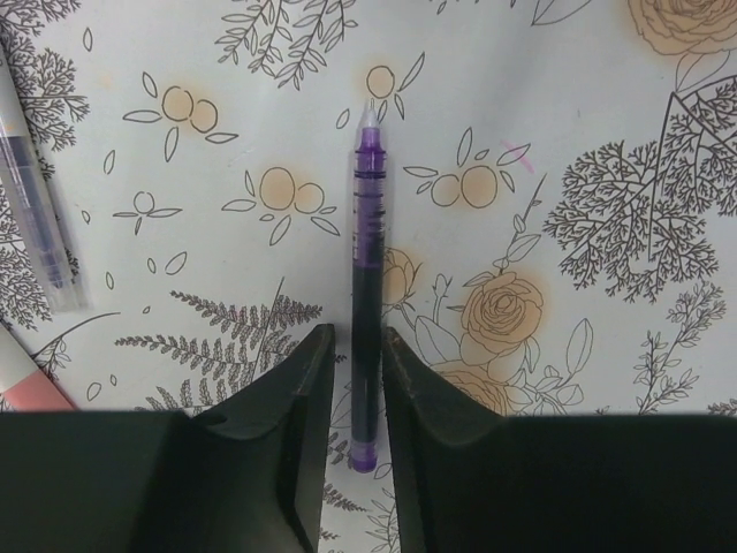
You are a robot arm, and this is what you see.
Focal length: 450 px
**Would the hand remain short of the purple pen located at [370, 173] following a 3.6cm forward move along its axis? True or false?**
False.

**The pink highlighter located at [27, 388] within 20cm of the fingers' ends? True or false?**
True.

